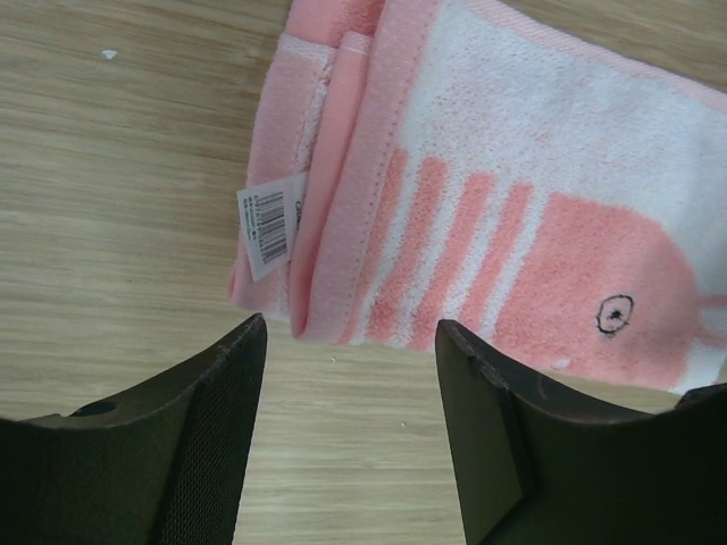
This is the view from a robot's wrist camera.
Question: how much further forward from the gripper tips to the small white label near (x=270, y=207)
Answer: 4 centimeters

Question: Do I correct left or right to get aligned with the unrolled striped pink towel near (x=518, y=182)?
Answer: right

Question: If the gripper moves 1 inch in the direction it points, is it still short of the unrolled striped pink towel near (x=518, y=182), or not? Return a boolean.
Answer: true

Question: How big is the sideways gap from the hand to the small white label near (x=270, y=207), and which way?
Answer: 3 centimeters left

